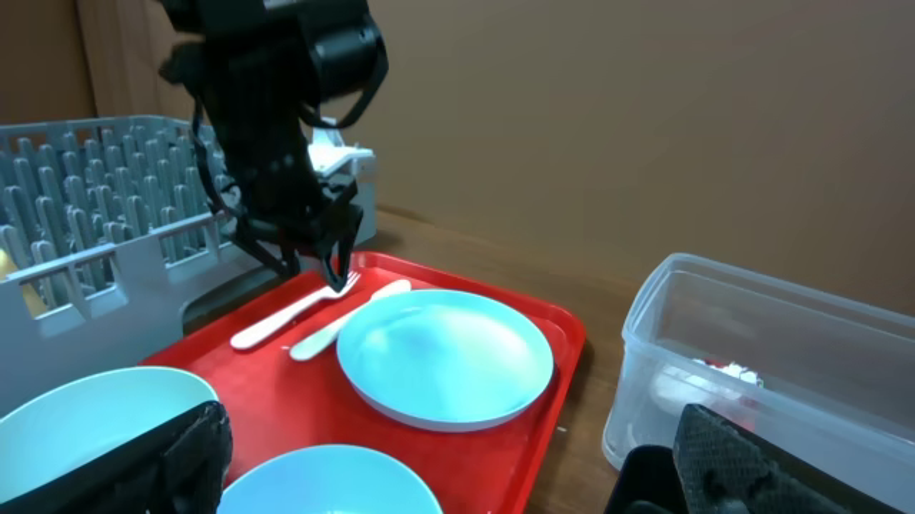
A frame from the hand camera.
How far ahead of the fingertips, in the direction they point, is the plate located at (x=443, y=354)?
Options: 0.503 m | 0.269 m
0.269 m
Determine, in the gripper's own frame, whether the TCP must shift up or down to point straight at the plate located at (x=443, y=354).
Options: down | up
down
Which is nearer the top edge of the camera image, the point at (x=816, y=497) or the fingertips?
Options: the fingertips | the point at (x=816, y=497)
the fingertips
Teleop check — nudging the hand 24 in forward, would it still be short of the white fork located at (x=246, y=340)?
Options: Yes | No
No
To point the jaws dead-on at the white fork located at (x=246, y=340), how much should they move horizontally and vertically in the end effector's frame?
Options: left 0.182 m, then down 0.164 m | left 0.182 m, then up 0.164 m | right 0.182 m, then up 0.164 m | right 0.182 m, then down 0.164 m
left 0.182 m, then down 0.164 m
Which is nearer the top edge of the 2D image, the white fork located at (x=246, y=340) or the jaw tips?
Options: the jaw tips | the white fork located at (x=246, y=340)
the white fork located at (x=246, y=340)
